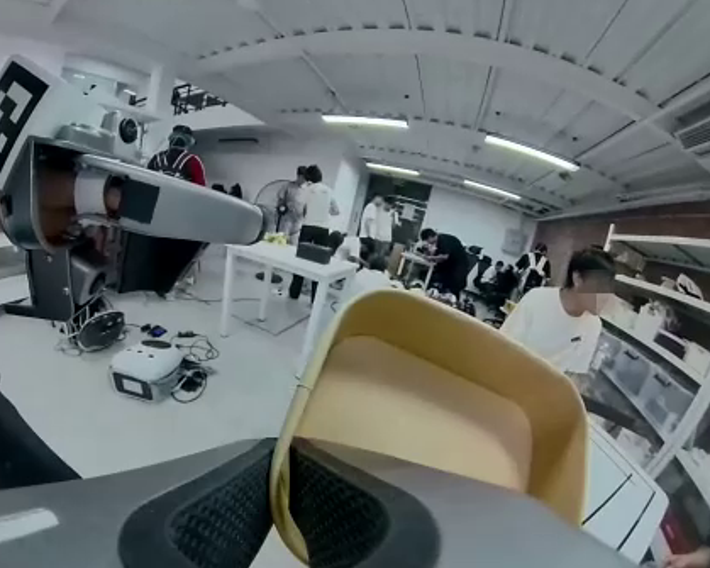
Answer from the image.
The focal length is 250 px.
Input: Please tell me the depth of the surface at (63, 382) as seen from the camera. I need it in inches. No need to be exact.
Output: 30
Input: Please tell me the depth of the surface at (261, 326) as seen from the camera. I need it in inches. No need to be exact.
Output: 87
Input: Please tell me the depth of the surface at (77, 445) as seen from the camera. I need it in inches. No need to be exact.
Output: 22
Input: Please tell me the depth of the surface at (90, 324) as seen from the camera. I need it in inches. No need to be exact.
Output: 38
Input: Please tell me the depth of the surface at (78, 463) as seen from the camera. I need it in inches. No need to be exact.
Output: 20
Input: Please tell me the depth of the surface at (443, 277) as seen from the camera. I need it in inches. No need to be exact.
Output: 182
